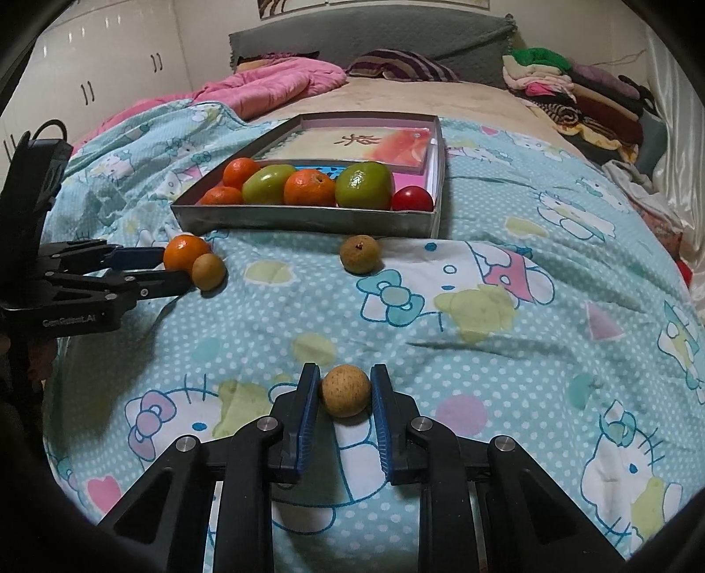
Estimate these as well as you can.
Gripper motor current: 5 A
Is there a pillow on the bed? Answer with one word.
Yes
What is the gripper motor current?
The gripper motor current is 5 A.
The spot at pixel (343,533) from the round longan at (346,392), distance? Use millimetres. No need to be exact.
60 mm.
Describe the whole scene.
A bed is covered with a light blue cartoon cat sheet, and an open box of colorful fruit sits on it. A black gripper in front is around a small round brown fruit, while another gripper on the left is beside an orange fruit and another brown one. Behind them are a pink quilt, a striped pillow, a grey headboard and a pile of folded fabric.
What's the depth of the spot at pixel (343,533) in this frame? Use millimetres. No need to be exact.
77 mm.
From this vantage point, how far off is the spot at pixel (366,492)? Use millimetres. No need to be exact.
89 mm.
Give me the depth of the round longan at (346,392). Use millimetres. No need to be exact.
104 mm.
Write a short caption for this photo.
Two black grippers handle small fruits on a bed beside a box of fruit.
